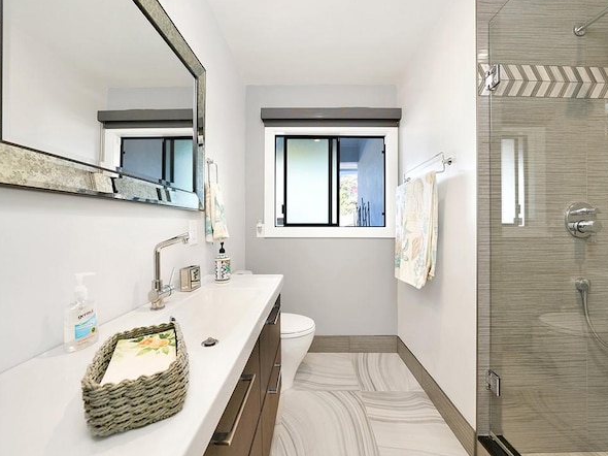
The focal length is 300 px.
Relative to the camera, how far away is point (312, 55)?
221 cm

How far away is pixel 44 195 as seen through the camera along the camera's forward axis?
732mm

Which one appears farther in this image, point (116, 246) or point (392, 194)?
point (392, 194)

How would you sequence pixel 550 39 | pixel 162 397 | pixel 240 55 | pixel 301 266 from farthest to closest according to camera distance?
1. pixel 301 266
2. pixel 240 55
3. pixel 550 39
4. pixel 162 397

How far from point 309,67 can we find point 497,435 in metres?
2.61

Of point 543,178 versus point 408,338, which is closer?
point 543,178

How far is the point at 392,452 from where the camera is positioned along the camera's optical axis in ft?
4.87

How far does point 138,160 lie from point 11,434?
2.84 feet

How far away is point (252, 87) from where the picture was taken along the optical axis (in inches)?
105

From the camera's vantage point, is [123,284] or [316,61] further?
[316,61]

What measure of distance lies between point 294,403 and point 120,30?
2.03 metres

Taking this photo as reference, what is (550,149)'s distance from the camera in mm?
1336

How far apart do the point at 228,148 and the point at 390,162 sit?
1392mm

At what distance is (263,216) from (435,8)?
1.89 metres

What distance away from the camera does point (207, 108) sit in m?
1.72

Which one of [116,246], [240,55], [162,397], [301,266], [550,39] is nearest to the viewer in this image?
[162,397]

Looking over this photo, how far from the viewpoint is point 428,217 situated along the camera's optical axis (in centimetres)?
178

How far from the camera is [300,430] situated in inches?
64.5

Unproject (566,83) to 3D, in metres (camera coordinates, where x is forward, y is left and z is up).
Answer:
(1.31, -1.17, 0.65)

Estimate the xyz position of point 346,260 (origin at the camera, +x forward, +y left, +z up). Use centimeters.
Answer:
(264, -38, -29)

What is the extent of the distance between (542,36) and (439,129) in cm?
60

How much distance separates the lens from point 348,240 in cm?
264

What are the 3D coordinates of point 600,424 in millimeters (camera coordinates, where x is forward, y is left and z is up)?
(1317, -1325, -877)
